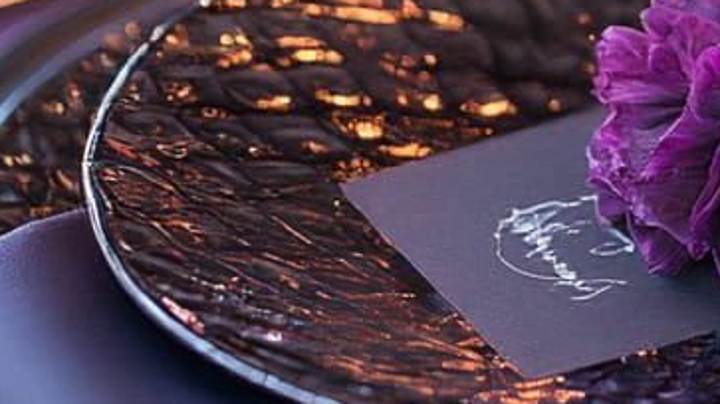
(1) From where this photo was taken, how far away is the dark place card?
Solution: approximately 879 mm
